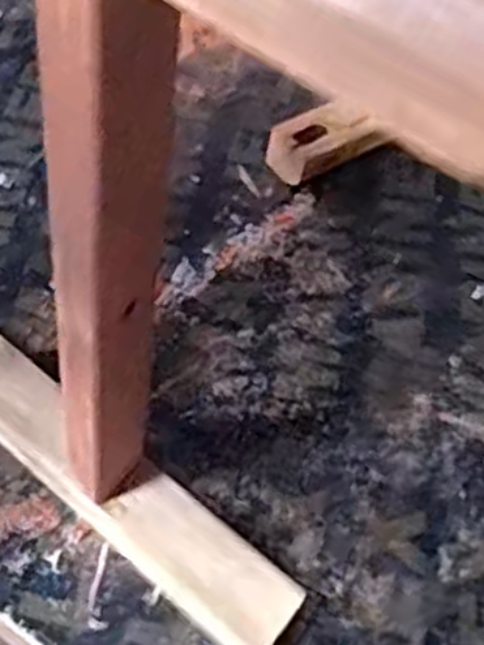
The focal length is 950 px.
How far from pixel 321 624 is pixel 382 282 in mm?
183

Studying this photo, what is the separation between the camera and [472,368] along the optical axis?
502 mm

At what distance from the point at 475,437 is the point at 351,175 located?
0.165 meters

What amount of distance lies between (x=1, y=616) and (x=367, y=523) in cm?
16.6

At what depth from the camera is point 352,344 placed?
499 millimetres

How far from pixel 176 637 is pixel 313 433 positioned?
114 millimetres

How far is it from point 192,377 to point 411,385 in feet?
0.363

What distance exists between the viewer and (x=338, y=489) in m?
0.457

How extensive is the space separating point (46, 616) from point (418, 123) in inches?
12.76

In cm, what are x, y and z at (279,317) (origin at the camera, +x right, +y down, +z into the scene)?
(1.9, -0.3, 50.2)

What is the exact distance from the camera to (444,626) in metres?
0.432

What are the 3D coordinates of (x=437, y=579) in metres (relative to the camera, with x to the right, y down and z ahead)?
(0.085, 0.111, 0.443)

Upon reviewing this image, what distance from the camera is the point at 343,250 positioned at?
52.9 centimetres

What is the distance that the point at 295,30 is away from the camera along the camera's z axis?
0.489 feet

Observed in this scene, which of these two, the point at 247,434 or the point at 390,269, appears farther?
the point at 390,269

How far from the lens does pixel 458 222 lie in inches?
21.49

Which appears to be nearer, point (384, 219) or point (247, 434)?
point (247, 434)

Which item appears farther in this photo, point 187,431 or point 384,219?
point 384,219

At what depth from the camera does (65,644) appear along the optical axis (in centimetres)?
40.6

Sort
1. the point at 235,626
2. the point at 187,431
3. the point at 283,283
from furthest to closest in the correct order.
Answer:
the point at 283,283 > the point at 187,431 > the point at 235,626

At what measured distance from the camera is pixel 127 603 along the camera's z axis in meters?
0.419

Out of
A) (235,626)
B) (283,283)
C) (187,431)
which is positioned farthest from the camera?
(283,283)

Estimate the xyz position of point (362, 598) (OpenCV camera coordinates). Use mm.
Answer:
(51, 118, 433)
